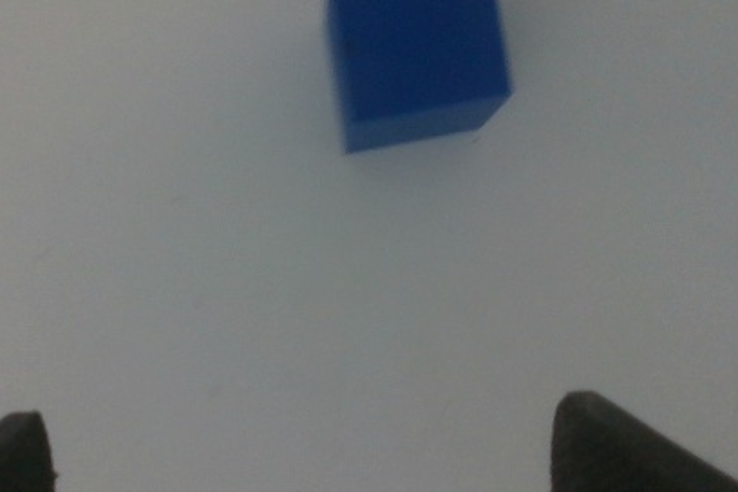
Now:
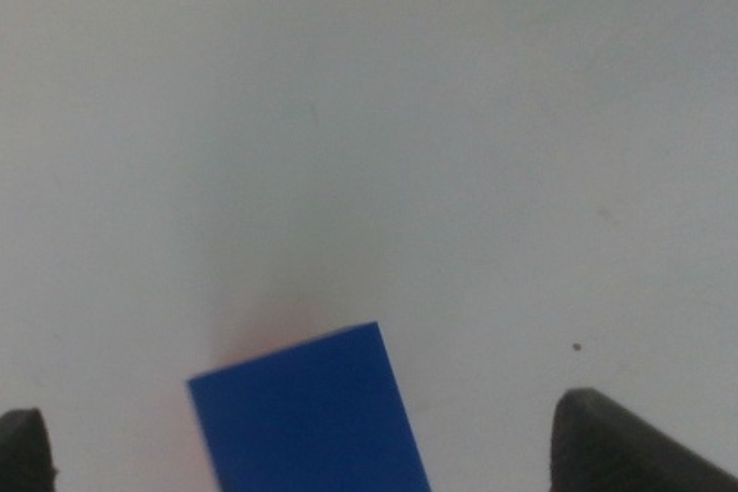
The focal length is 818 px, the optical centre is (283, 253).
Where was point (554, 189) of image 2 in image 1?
out of view
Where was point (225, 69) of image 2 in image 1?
out of view
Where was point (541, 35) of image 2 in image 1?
out of view
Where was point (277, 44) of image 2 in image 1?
out of view
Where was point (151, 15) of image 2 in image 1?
out of view
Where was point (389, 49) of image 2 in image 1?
out of view
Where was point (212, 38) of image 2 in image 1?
out of view
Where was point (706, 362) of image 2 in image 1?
out of view
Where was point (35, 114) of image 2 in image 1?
out of view
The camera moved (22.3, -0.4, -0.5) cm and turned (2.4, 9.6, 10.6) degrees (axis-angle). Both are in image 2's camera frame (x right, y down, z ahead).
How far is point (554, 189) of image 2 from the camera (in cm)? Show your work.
Same point in image 1: out of view, so can't triangulate
Estimated depth ≈ 35.4 cm
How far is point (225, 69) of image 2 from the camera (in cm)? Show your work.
Same point in image 1: out of view, so can't triangulate
Estimated depth ≈ 34.5 cm
